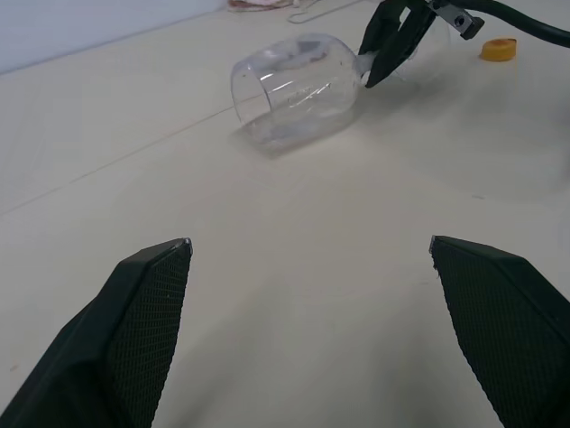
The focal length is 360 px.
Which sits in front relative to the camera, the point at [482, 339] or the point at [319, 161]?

point at [482, 339]

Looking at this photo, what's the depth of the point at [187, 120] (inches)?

12.9

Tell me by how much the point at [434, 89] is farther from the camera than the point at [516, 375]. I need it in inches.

9.7

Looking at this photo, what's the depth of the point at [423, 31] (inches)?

10.2

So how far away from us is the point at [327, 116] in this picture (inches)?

11.4

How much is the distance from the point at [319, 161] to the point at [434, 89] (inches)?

5.6

